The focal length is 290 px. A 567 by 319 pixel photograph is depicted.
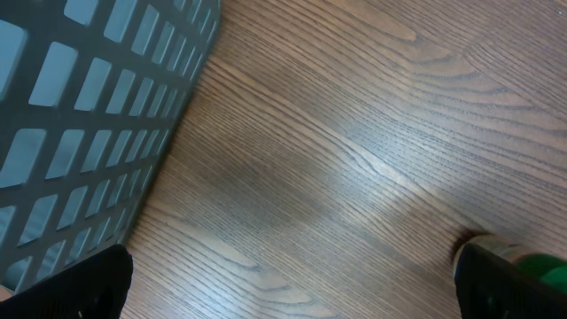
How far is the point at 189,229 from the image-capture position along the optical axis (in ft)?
1.017

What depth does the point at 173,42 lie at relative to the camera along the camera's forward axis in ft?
0.624

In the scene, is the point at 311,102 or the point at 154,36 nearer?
the point at 154,36

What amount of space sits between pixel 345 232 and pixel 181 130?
0.665 ft

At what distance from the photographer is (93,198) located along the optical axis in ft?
0.600

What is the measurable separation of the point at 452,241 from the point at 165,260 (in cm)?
30.4

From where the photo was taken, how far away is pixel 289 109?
0.963 feet

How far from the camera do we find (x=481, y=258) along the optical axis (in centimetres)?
8.2

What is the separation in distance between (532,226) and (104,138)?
14.84 inches

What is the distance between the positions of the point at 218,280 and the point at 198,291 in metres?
0.026

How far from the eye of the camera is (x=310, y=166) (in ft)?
0.970

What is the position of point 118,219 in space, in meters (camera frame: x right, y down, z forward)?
(-0.141, 0.050, 0.241)

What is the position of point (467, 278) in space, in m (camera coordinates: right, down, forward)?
(0.057, 0.037, 0.089)

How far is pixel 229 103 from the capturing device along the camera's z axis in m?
0.298

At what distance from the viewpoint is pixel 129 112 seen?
179 mm

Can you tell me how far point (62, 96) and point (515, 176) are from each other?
1.187 feet

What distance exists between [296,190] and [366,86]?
0.127m

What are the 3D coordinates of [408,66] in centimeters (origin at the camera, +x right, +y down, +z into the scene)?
(12.2, -9.2, 28.2)

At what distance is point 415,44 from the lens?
0.921ft

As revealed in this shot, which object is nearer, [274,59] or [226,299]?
[274,59]

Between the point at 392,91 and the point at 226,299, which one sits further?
the point at 226,299
